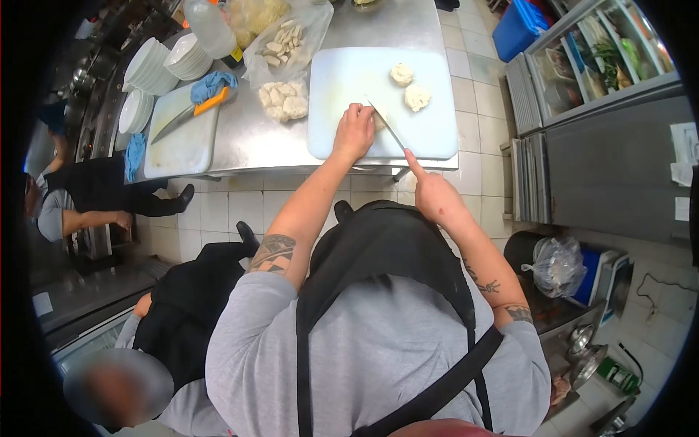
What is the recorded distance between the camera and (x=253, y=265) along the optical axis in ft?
0.91

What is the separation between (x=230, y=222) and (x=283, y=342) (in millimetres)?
1472

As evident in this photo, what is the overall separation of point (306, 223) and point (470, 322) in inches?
10.97

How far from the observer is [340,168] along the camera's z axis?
467 mm

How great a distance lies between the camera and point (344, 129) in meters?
0.48

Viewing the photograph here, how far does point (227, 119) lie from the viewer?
0.54 metres

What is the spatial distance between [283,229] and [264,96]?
0.38m

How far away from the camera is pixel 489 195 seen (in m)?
1.33

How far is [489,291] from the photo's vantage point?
34.0 cm

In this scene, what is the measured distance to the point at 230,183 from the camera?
1347 mm

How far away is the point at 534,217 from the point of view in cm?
104.2

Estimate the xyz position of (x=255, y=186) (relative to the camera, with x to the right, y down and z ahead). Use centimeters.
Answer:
(-74.3, -19.6, 137.4)

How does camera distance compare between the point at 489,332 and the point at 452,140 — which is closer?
the point at 489,332

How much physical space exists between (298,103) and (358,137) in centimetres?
19.9

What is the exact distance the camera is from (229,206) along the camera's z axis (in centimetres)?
135.5

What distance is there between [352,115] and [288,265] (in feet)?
1.17

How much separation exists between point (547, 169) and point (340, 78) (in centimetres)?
111.1

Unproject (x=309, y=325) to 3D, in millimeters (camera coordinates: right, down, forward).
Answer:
(-53, 102, 187)

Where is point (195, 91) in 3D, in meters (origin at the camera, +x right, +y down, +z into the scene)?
(-0.539, -0.394, 0.473)
